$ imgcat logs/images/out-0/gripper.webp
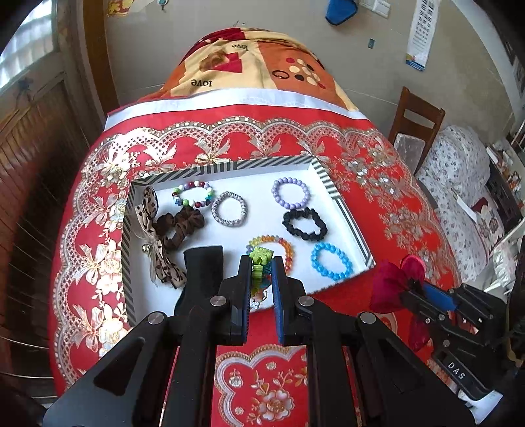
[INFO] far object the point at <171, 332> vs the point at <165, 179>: the point at <165, 179>
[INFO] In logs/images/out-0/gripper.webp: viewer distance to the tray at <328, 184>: 33 cm
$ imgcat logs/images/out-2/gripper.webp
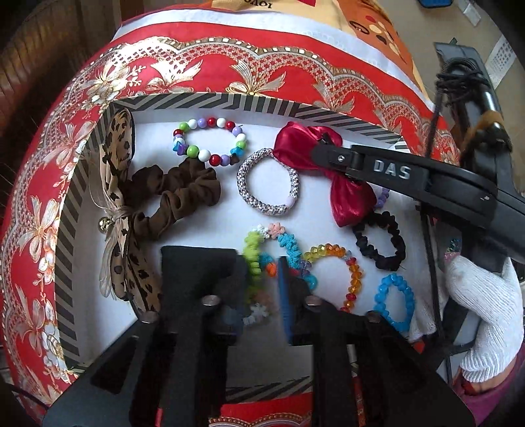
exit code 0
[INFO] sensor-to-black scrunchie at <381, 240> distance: 17 cm
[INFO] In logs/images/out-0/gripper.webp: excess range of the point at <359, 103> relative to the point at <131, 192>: 51 cm
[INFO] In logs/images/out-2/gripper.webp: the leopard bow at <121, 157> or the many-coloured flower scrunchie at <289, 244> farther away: the many-coloured flower scrunchie
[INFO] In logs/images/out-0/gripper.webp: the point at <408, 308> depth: 13 cm
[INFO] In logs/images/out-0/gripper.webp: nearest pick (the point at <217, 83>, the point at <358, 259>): the point at <358, 259>
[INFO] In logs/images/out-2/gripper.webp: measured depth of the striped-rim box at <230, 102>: 16 cm
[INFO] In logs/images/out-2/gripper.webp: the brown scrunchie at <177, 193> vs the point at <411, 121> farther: the point at <411, 121>
